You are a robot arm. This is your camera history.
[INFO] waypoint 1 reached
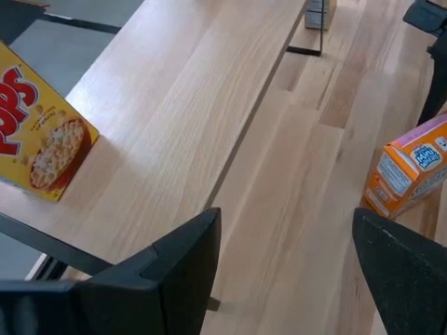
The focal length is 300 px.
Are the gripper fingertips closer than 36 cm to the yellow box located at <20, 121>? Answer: yes
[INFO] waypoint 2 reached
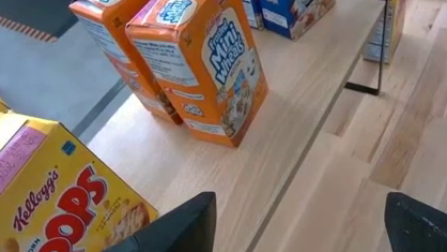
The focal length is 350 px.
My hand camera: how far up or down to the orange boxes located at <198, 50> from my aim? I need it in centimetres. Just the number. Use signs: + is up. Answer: 3.9
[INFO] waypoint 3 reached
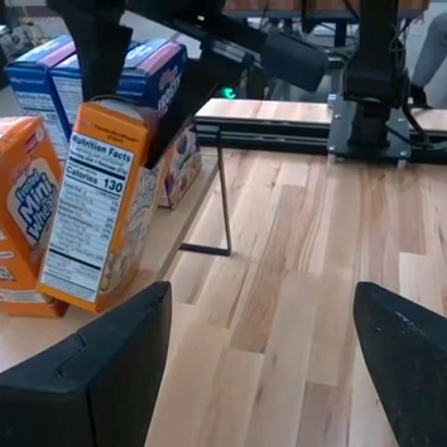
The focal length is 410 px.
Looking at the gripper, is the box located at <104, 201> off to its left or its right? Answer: left
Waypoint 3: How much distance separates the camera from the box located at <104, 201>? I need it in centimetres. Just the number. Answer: 23.4
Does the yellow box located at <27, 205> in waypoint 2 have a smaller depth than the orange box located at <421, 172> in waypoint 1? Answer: yes
